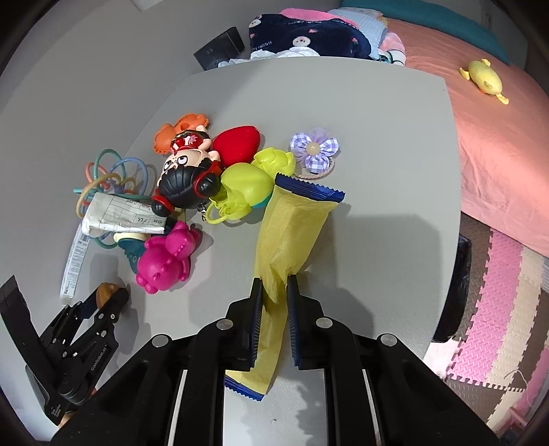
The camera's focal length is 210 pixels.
Q: Report the depth value at the fabric flower at pixel (314, 149). (Use 'not visible' if it's out of view.)
A: 15.9 cm
Q: Does the doll at pixel (186, 174) or the surface at (224, 99) sit farther from the camera? (Use 'not visible' if it's out of view.)
A: the surface at (224, 99)
Q: What's the depth to the red heart at pixel (237, 142)? (Use 'not visible' if it's out of view.)
A: 17.6 cm
